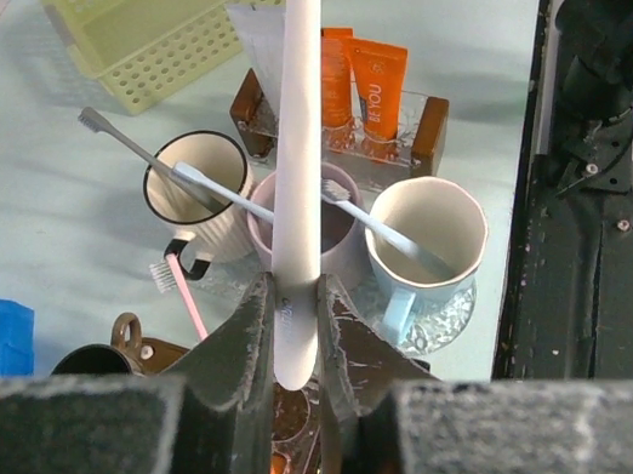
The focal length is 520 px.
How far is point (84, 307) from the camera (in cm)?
51.3
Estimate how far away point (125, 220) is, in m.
0.549
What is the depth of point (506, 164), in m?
0.501
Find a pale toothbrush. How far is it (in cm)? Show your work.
Position in the image: (297, 135)
Opposite edges: (277, 158), (321, 158)
Size in the image = 321 - 277 = 44 px
True size ≈ 1.1 cm
Distance from the camera = focal length × true size / size in the image = 520 × 1.1 / 44 = 13.0 cm
